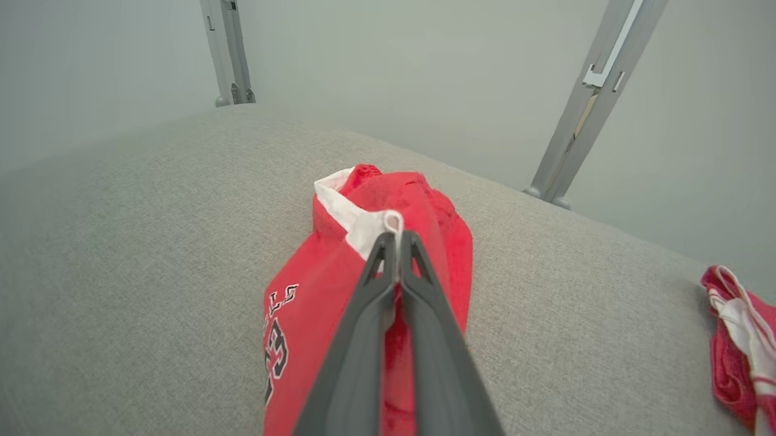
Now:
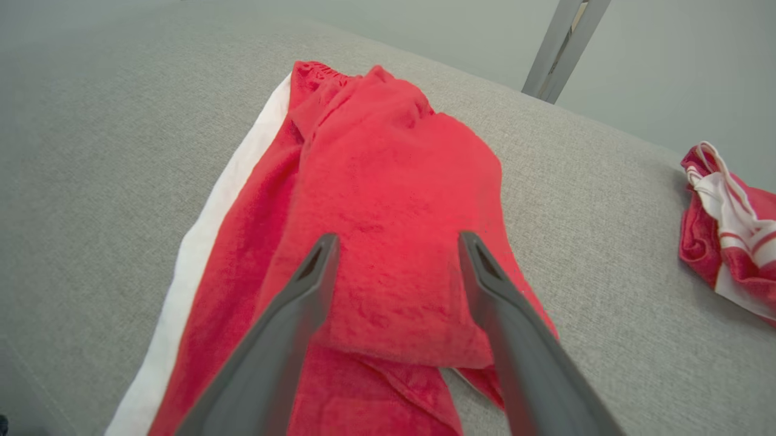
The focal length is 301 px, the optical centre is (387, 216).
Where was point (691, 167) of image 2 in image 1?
[712, 290]
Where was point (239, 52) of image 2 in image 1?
[282, 168]
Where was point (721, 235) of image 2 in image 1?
[754, 378]
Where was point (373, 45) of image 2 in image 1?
[399, 157]
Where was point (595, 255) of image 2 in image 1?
[634, 398]
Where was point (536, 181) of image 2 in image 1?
[567, 311]
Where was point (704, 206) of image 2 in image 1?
[731, 336]
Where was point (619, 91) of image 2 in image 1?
[626, 186]
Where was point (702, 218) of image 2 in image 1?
[731, 349]
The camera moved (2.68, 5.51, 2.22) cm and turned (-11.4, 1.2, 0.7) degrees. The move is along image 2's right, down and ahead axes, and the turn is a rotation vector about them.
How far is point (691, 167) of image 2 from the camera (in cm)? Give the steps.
In image 1: (712, 290)
Lens distortion: too large to triangulate
Estimated depth ~ 25.4 cm
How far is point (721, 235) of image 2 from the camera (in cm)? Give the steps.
In image 1: (754, 378)
Lens distortion: too large to triangulate
Estimated depth ~ 18.4 cm
